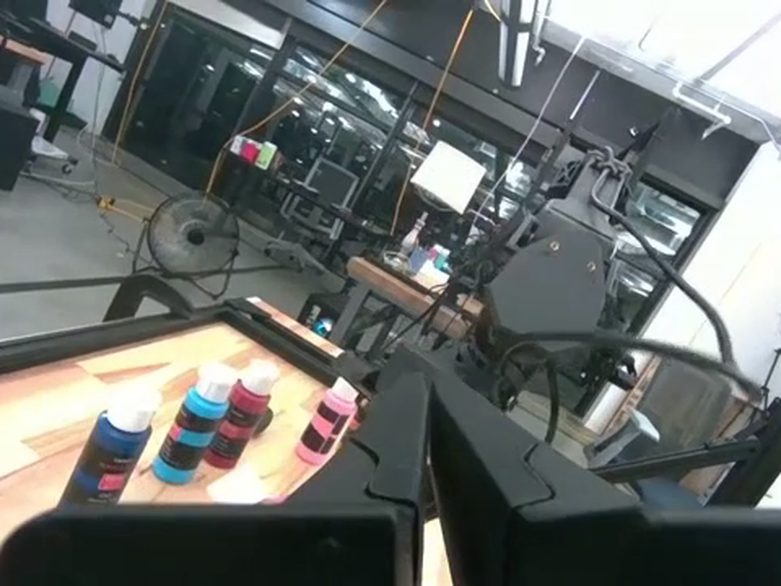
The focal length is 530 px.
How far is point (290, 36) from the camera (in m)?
3.985
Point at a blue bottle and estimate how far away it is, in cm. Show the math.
Location: (186, 441)
Edges: (167, 481), (226, 364)
Span in pixels = √((226 - 167)² + (481 - 364)²) = 131 px
True span ≈ 10.2 cm
Depth = focal length × true span / span in pixels = 530 × 10.2 / 131 = 41.3 cm
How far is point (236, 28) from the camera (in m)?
4.063
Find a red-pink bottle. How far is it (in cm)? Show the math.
Location: (251, 389)
Edges: (220, 467), (264, 362)
Span in pixels = √((264 - 220)² + (467 - 362)²) = 114 px
True span ≈ 10.2 cm
Depth = focal length × true span / span in pixels = 530 × 10.2 / 114 = 47.4 cm
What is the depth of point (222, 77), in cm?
409.7
